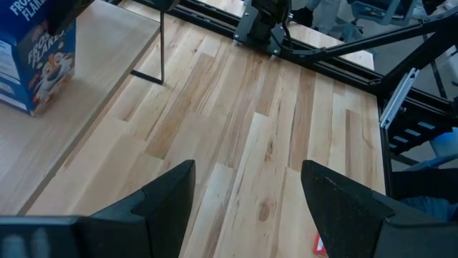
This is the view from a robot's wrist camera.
The box near (37, 54) sits 8.8 inches from the gripper's fingertips.
